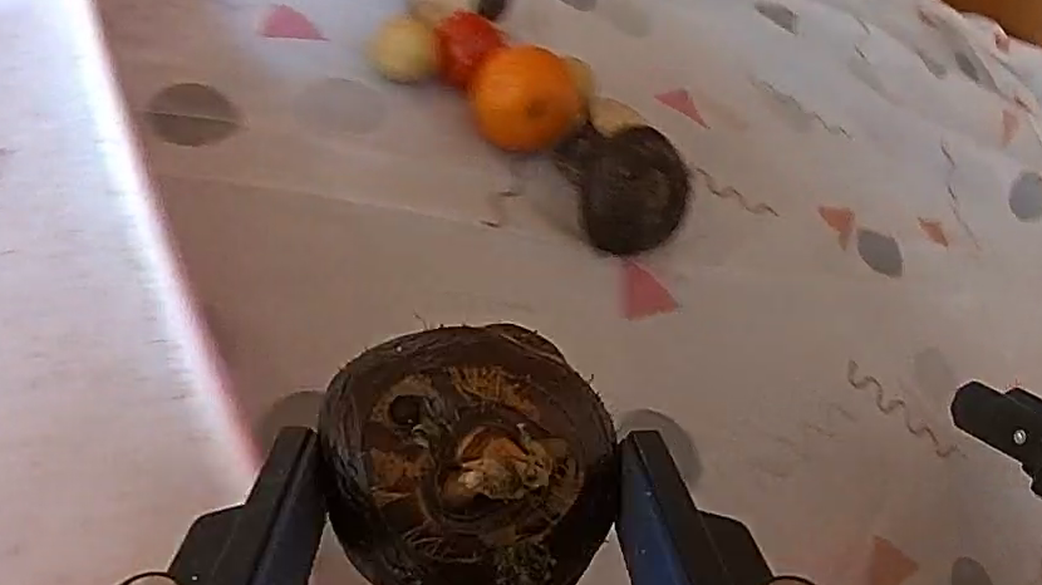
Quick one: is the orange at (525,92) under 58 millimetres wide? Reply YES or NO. YES.
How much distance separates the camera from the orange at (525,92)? Around 267 millimetres.
